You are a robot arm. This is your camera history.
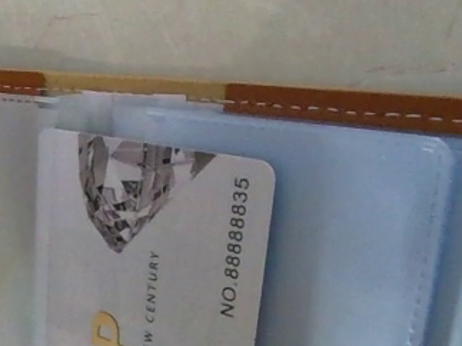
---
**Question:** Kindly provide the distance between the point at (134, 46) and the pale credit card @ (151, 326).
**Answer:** 57 mm

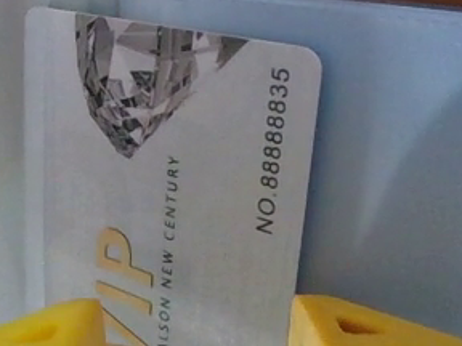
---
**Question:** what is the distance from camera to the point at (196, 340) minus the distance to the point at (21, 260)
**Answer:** -22 mm

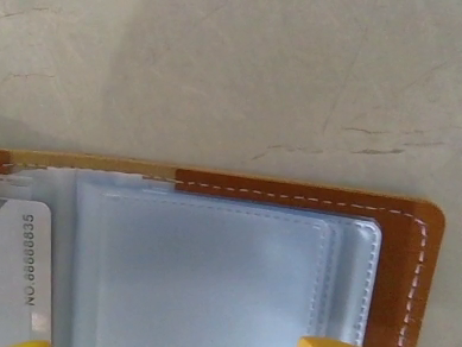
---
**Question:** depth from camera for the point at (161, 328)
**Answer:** 112 mm

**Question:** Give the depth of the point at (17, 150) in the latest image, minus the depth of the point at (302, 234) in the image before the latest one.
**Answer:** 24 mm

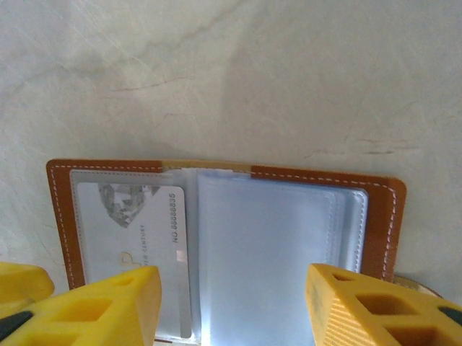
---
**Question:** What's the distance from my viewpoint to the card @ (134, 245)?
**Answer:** 140 mm

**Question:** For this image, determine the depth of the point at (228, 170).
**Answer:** 124 mm

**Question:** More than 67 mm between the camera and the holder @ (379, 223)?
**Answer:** Yes

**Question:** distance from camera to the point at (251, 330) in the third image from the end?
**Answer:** 101 mm

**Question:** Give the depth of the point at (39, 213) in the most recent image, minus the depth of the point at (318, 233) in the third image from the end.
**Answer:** 92 mm

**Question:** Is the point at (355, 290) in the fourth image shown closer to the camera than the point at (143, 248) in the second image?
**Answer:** Yes

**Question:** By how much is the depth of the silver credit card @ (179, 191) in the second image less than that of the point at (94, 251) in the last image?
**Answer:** 46 mm

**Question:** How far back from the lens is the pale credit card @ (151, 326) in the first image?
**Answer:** 108 mm

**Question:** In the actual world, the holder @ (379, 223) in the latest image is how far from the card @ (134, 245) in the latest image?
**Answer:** 110 mm

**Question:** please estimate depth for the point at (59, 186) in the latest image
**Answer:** 143 mm

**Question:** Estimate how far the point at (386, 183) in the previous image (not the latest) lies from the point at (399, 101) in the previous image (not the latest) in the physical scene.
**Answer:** 18 mm

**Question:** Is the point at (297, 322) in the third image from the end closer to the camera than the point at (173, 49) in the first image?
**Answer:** Yes

